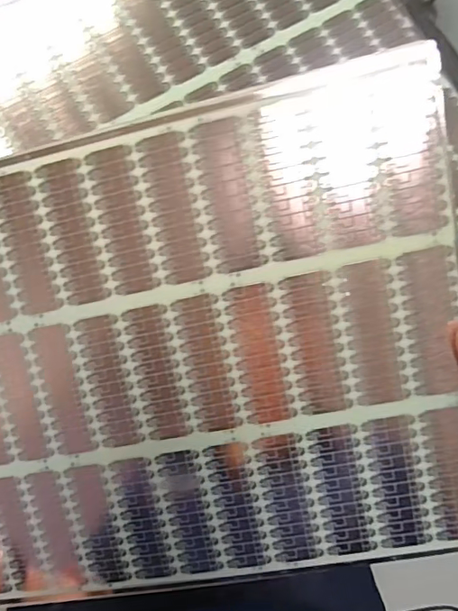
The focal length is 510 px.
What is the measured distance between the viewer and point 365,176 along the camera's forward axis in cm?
34.5

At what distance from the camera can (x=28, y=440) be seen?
379 millimetres

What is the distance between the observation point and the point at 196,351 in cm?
36.3

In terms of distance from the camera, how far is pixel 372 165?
0.344 m

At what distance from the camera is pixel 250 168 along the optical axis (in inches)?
13.68

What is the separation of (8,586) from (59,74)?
0.432 m

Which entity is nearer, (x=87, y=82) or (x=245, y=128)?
(x=245, y=128)

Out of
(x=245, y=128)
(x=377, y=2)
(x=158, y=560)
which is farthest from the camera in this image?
(x=377, y=2)

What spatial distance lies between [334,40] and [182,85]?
151 millimetres

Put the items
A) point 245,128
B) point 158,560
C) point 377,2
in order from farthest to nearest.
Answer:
point 377,2 > point 158,560 > point 245,128

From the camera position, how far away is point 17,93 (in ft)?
1.391

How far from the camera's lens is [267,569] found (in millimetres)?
377

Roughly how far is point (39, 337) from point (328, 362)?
0.698ft

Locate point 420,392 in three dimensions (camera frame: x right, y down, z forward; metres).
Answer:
(0.132, 0.062, 0.362)

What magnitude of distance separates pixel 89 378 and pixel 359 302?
201 mm

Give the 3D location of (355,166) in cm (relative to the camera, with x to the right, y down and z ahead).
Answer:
(8.1, -8.9, 34.5)

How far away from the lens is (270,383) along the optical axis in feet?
1.195

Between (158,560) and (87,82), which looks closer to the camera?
(158,560)

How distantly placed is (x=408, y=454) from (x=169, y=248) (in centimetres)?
22.4

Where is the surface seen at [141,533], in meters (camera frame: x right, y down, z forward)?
(-0.069, 0.180, 0.382)

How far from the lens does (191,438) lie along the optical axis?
371 millimetres

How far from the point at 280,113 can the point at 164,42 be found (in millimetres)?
180

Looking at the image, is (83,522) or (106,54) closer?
(83,522)
